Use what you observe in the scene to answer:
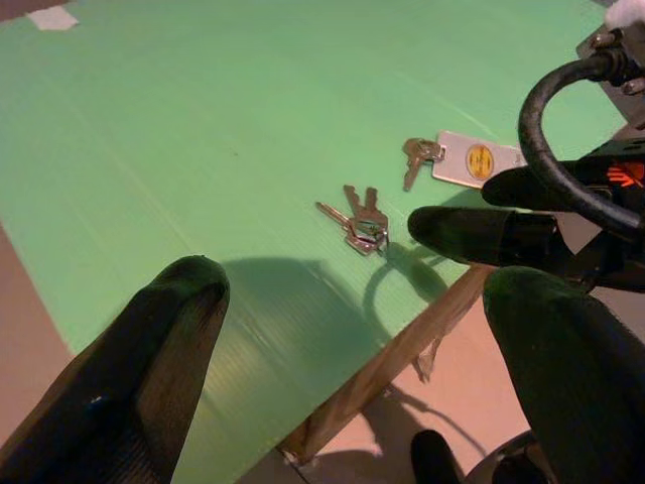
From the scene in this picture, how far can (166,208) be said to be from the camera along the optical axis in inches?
10.44

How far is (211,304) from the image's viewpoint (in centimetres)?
8.9

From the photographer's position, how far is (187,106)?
32.2 centimetres

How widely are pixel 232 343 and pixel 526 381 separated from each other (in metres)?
0.16

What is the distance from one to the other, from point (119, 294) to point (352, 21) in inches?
13.22

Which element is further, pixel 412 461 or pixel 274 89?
pixel 412 461

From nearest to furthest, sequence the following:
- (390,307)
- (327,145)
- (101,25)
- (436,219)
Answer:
(436,219)
(390,307)
(327,145)
(101,25)

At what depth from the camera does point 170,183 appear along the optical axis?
27.7 centimetres

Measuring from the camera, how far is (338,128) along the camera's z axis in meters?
0.32

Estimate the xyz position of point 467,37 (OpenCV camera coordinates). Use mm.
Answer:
(139, -202, 400)

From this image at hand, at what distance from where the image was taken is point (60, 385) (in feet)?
0.20

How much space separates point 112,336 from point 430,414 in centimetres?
77.7

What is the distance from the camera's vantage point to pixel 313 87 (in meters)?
0.34

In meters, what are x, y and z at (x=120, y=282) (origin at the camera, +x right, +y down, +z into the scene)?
(-0.118, 0.024, 0.234)

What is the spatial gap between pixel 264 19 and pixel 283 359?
335mm

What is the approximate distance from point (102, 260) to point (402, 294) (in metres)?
0.18

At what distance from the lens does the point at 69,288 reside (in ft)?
0.76

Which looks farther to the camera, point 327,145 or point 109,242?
point 327,145

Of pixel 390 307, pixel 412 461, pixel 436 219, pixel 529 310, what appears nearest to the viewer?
pixel 529 310

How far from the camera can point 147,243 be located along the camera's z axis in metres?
0.25

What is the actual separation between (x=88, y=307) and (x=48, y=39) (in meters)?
0.28

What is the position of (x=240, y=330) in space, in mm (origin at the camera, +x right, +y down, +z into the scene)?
(-47, 48, 222)

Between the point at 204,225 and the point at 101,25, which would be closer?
the point at 204,225
